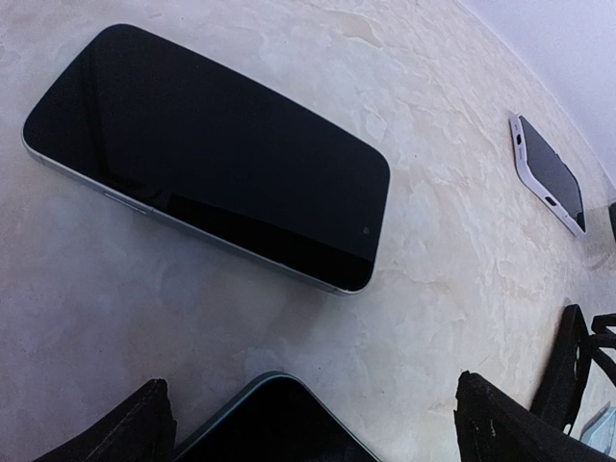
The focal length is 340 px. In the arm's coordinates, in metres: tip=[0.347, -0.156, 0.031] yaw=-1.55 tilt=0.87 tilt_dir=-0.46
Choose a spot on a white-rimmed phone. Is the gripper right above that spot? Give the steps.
White-rimmed phone: at (544, 173)
Going straight down, the gripper lands at: (283, 389)
Gap right in the image: about 0.242 m
Gap up in the image: about 0.138 m
Image right, in the arm's axes = (cos(yaw), sin(yaw)) = (cos(-1.55), sin(-1.55)) = (0.021, -1.000)
Image up, in the arm's axes = (-sin(yaw), cos(yaw)) = (1.000, 0.021)
Move = gap right * image right + gap up * image up = 0.242 * (0.021, -1.000) + 0.138 * (1.000, 0.021) = (0.143, -0.239) m
Target = tip + move = (0.347, -0.156) + (0.143, -0.239) = (0.490, -0.395) m
Length of the move = sqrt(0.143^2 + (-0.239)^2) = 0.279 m
Lined up (within 0.02 m)? 0.279 >= 0.02, so no
